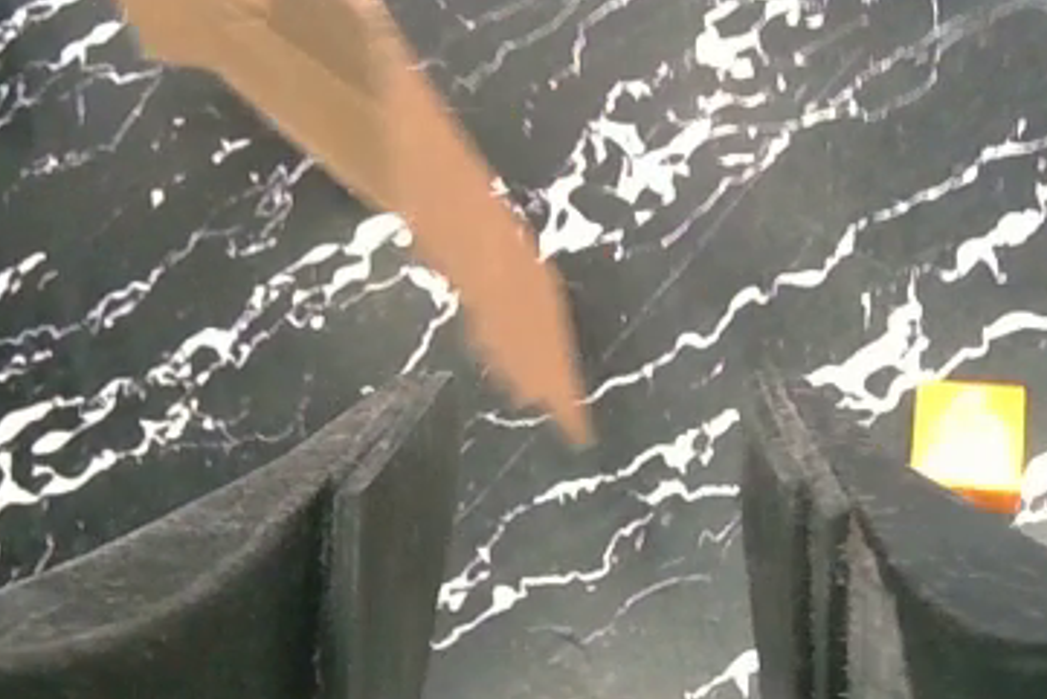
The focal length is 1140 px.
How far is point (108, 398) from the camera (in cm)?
41.4
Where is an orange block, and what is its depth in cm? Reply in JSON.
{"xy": [970, 424], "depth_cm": 30.2}
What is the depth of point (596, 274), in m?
0.382
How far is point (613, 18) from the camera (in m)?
0.422
